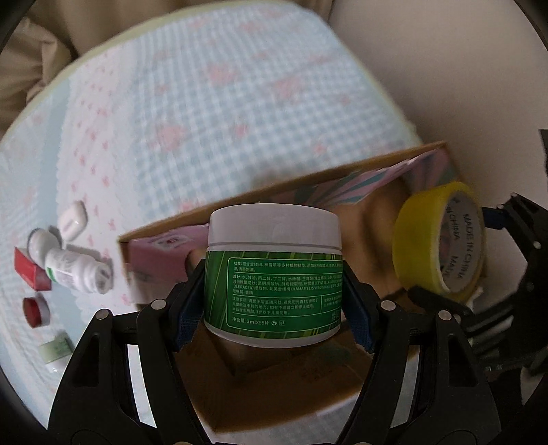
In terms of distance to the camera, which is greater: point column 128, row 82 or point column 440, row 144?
Point column 128, row 82.
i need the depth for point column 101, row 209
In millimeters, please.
It's 194 mm away.
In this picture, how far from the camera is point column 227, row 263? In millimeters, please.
Close to 80 mm.
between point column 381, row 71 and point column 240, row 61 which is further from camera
The farther one is point column 381, row 71.
